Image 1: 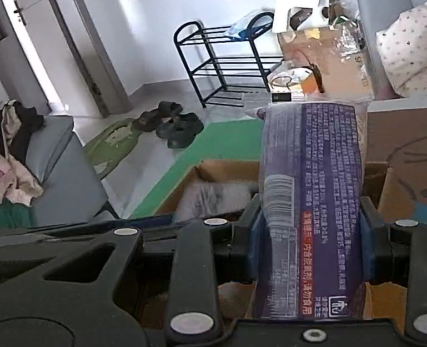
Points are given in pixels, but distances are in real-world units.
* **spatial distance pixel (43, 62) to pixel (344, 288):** 3.57 meters.
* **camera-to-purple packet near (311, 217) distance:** 0.12 meters.
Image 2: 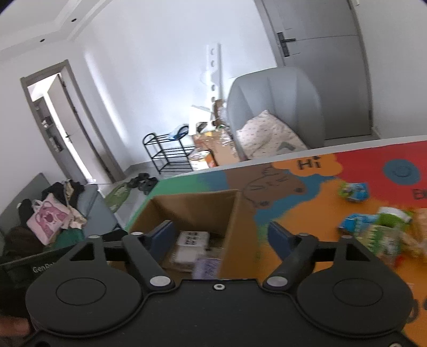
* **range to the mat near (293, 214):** 0.33 meters.
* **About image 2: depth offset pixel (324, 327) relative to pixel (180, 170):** -2.27 meters.
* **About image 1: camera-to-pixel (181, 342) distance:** 0.06 meters.
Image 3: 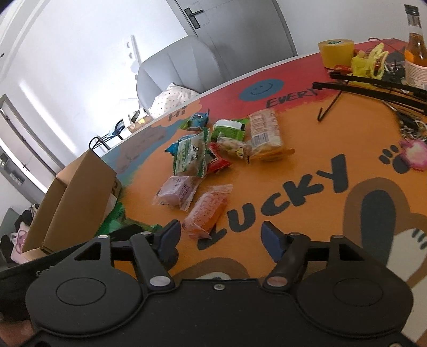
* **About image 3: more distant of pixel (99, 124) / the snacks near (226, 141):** Pixel (99, 124).
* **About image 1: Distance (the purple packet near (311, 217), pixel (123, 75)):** 3.03 meters.
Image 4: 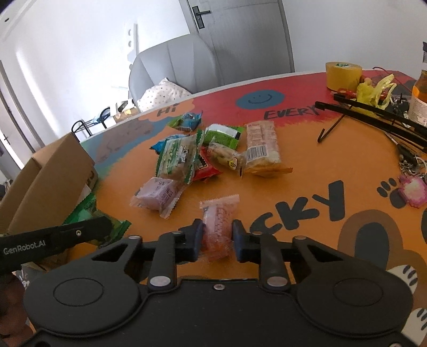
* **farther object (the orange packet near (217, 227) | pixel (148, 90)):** Pixel (148, 90).
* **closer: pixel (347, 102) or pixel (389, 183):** Pixel (389, 183).
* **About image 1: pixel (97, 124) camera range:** 3.06 meters.
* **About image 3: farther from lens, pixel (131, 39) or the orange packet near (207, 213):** Pixel (131, 39).
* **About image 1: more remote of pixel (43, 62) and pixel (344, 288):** Pixel (43, 62).
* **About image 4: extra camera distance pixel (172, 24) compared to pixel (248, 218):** 1.20 meters.
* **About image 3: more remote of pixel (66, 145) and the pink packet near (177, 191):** Pixel (66, 145).
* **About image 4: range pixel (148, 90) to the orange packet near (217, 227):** 0.92 meters.
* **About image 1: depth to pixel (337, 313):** 0.10 meters.
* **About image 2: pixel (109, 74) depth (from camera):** 2.05 meters.
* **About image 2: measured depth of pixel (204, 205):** 0.29 meters.
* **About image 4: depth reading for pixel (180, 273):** 0.16 meters.
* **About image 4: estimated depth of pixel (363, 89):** 0.24 meters.
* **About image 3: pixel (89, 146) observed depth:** 2.09 meters.
